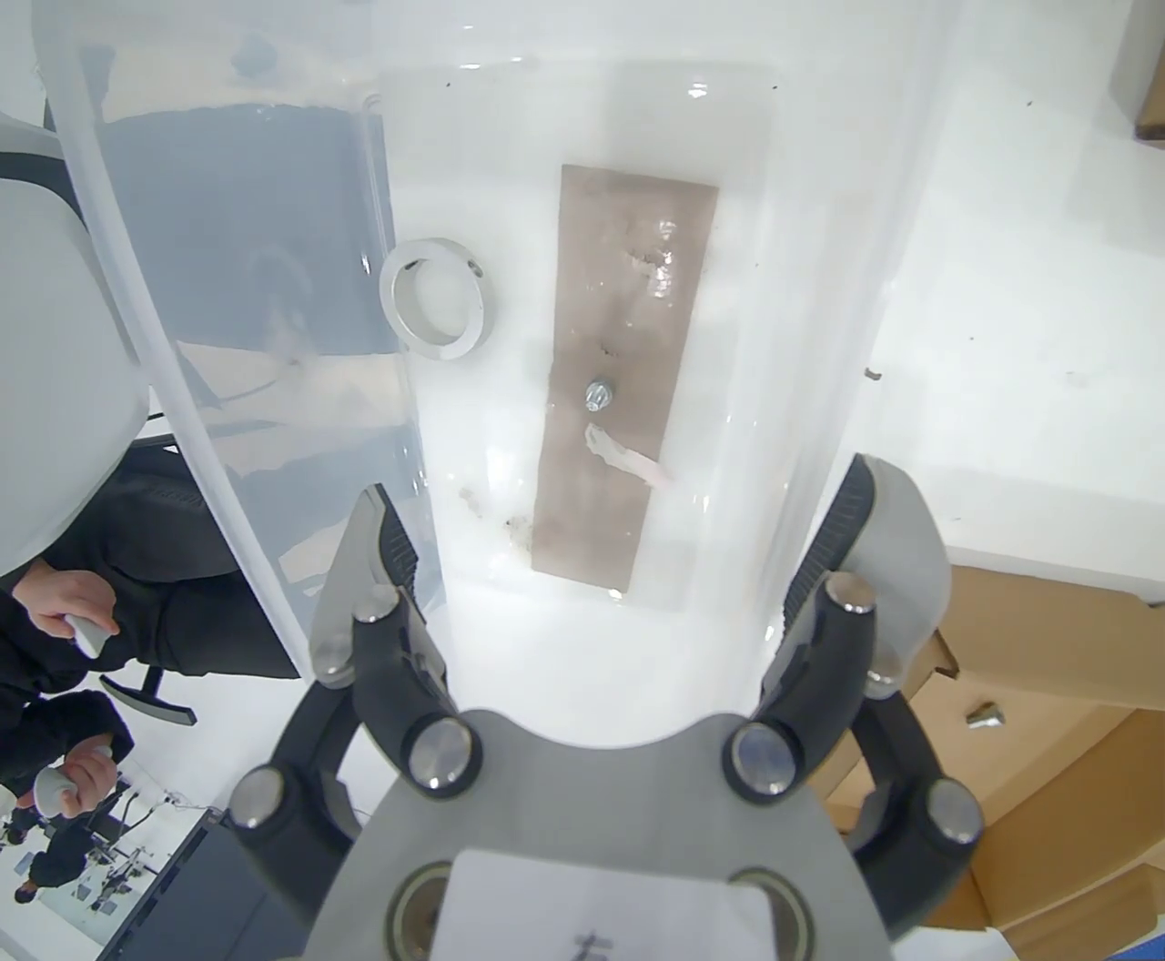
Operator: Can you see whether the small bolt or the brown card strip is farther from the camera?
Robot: the small bolt
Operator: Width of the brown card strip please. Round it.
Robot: about 6 centimetres
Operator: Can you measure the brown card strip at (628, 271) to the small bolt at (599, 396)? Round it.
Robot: about 6 centimetres
